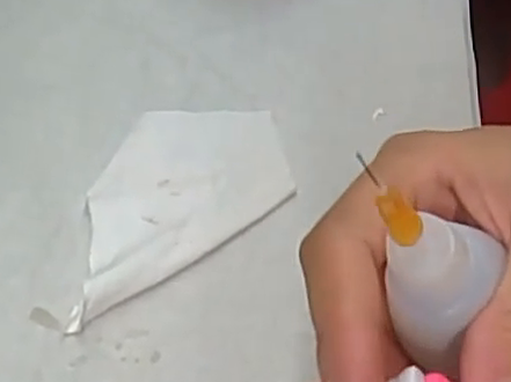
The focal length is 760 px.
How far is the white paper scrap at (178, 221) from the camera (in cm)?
28.1
